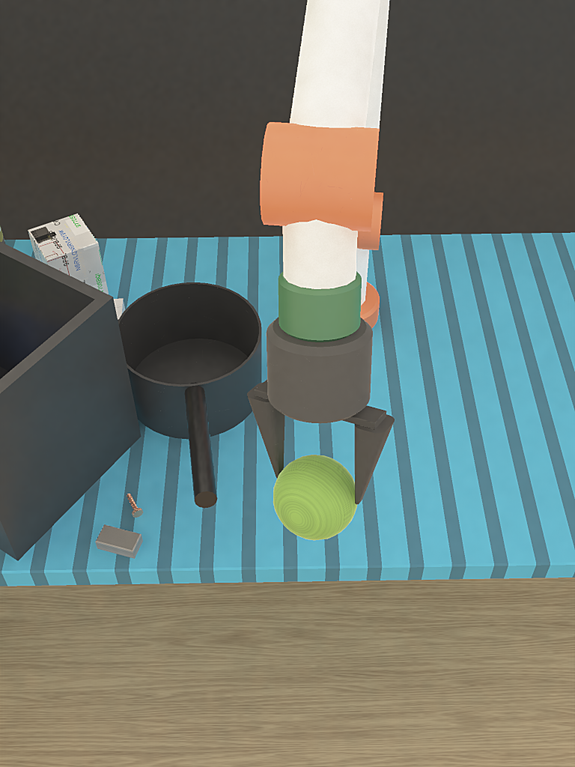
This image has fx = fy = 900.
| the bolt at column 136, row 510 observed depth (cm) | 96 |
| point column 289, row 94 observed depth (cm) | 136 |
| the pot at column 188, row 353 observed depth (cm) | 113 |
